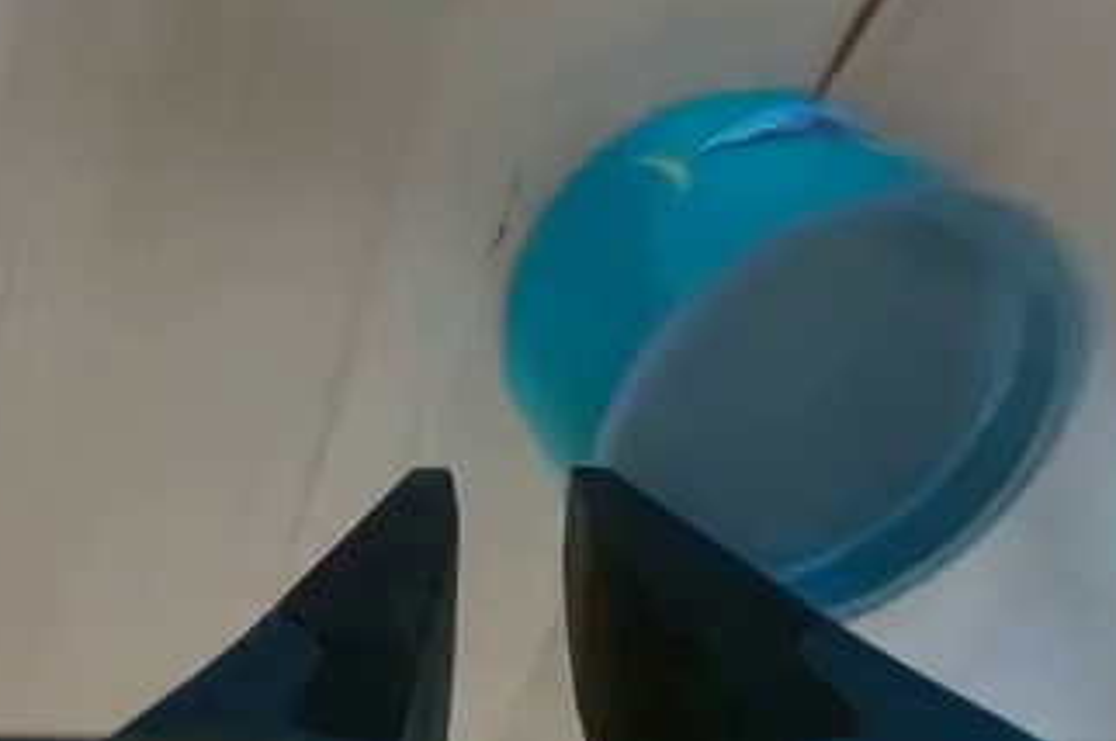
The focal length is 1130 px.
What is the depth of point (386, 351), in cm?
14.9
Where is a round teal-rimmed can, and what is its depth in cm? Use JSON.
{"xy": [798, 313], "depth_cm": 13.0}
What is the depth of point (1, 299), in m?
0.132
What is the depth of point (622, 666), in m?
0.085
